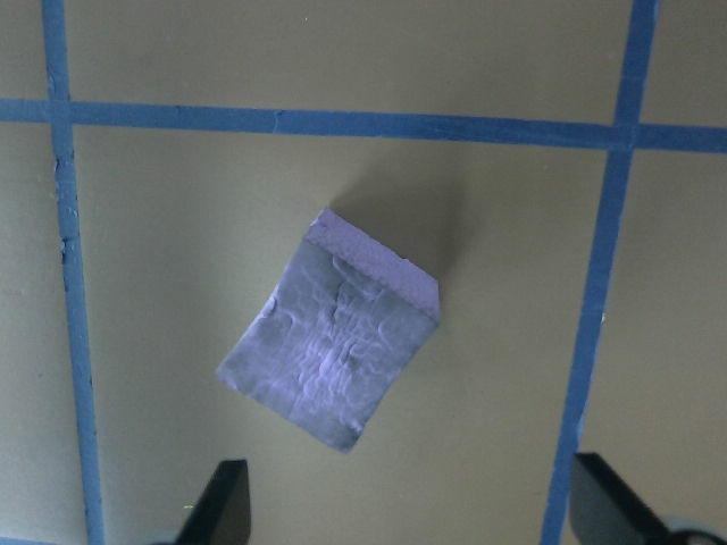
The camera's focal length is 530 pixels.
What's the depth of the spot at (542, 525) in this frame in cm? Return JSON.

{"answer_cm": 26.5}

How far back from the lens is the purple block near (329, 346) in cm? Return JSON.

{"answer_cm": 17.9}

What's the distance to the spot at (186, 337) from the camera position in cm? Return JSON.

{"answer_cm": 25.8}

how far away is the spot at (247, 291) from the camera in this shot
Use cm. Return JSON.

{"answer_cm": 24.9}

